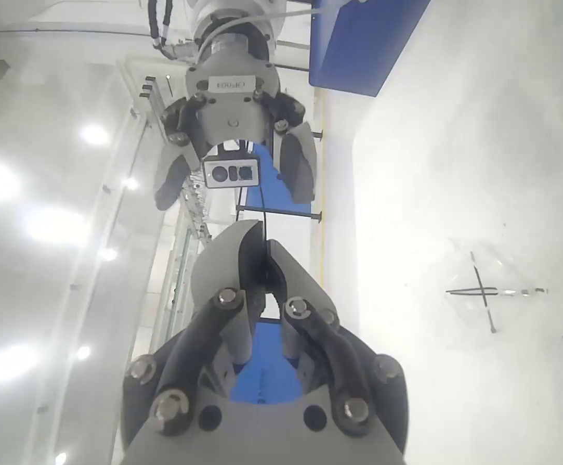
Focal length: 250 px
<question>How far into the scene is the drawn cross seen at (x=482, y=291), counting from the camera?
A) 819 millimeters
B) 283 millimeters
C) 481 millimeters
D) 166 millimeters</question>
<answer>B)</answer>
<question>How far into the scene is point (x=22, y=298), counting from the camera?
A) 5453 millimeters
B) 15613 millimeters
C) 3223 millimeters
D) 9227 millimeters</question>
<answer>C)</answer>
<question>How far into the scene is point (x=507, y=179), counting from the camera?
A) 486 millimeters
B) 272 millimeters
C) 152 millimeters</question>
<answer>B)</answer>
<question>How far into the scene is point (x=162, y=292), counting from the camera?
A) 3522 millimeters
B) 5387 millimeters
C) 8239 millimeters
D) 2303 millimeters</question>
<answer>B)</answer>
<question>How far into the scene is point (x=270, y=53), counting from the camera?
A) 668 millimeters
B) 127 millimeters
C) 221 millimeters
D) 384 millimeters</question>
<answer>C)</answer>
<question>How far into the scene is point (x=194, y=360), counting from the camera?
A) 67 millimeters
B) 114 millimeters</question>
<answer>A)</answer>
